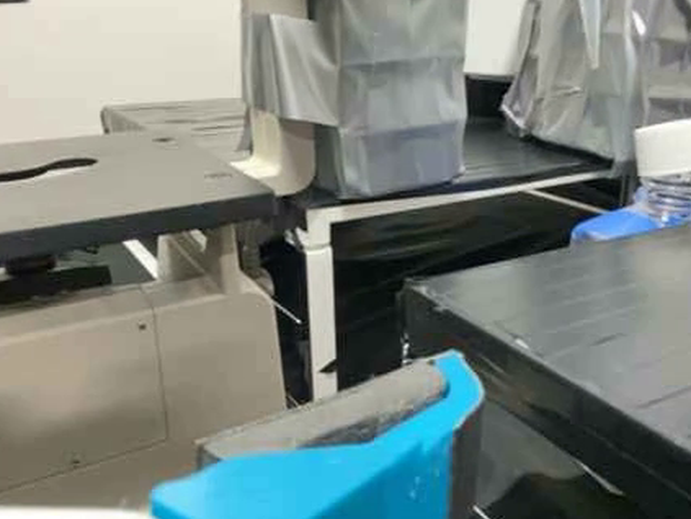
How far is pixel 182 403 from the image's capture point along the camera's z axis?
1.195ft

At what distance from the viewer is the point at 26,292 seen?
357mm

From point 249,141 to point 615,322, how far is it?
30.5 centimetres

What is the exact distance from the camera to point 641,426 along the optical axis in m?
0.18

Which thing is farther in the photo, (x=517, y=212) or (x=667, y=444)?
(x=517, y=212)

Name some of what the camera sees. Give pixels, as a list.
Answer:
- small clear bottle (673, 185)

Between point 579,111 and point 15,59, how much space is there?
62.4cm

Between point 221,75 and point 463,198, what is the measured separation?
552 millimetres

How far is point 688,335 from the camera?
9.11 inches

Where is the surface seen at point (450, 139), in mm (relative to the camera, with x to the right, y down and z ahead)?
(61, -70, 413)

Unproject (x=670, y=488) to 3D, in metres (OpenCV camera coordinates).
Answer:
(0.083, 0.059, 0.179)

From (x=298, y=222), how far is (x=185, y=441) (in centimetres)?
13.1

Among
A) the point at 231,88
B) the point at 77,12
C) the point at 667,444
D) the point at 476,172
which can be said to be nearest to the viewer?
the point at 667,444

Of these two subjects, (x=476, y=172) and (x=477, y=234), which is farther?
(x=477, y=234)

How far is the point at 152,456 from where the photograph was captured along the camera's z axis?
1.196 ft

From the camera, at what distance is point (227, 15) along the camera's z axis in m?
0.89

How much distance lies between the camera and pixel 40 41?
816 millimetres

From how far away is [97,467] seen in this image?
354mm
